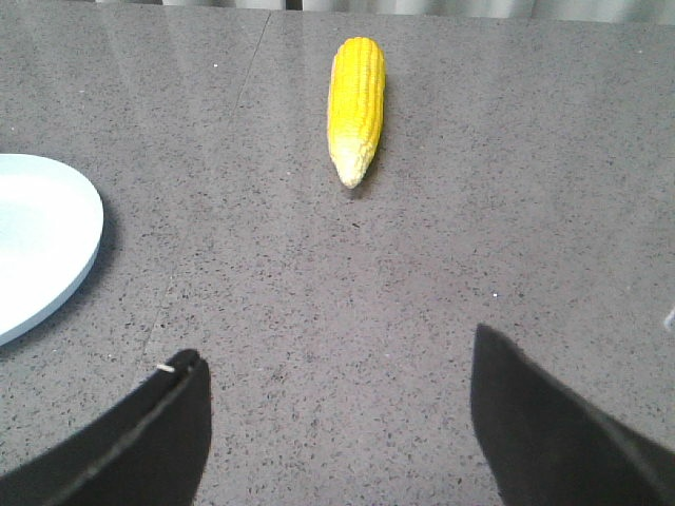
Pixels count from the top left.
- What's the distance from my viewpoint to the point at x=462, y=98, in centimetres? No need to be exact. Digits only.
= 51
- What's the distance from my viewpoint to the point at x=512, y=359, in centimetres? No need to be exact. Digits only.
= 10
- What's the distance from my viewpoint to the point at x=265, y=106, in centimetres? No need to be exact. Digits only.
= 50
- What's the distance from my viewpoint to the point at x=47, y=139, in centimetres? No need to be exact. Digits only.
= 46
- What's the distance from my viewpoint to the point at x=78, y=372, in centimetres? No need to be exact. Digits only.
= 31
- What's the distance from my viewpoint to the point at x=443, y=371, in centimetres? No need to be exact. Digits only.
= 31
